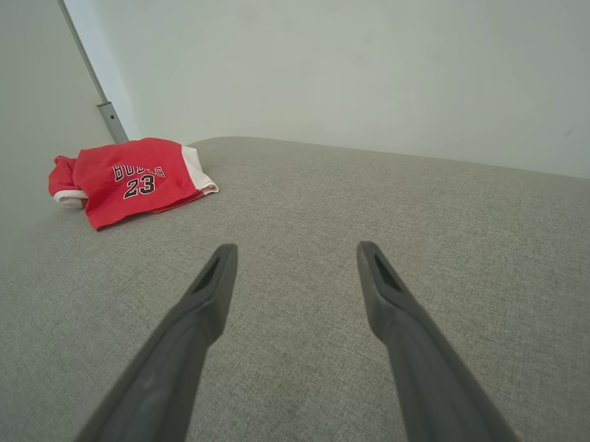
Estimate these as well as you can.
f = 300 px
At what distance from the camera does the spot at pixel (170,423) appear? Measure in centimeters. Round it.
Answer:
6
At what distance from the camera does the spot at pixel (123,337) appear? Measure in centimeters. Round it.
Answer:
21
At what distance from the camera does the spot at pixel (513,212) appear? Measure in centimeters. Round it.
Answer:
23
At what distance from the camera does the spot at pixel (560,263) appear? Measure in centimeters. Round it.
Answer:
18
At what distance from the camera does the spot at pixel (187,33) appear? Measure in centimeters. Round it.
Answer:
71
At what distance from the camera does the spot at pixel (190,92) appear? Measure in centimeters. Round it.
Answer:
80
